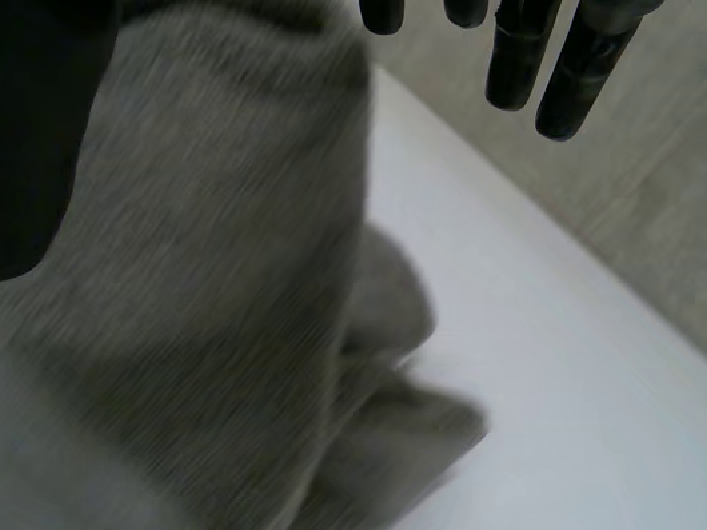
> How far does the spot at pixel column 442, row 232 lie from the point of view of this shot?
58.0 centimeters.
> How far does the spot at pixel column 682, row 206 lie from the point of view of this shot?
64.2 centimeters.
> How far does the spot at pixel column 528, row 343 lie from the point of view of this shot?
50.3 centimeters.
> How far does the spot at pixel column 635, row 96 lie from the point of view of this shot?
67.2 centimeters.
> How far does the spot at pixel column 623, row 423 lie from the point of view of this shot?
47.1 centimeters.
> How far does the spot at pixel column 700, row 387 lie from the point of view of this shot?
57.0 centimeters.
